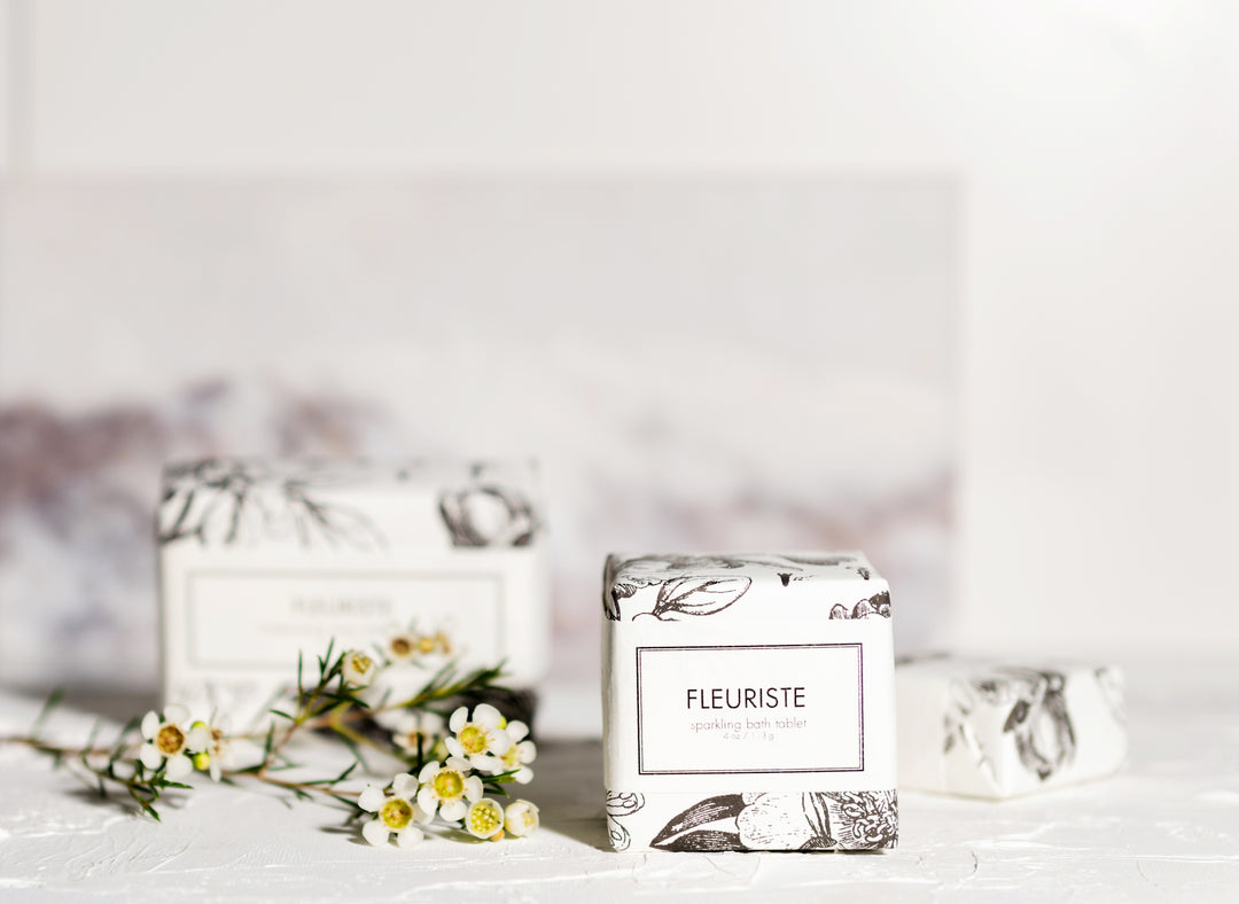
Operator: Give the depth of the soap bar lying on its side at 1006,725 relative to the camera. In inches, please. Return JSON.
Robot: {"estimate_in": 15.8}
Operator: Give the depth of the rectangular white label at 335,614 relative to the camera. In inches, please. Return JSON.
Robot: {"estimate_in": 17.3}
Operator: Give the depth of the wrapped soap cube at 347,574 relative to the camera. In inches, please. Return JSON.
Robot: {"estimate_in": 17.3}
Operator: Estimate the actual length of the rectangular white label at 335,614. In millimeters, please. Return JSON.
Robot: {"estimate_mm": 70}
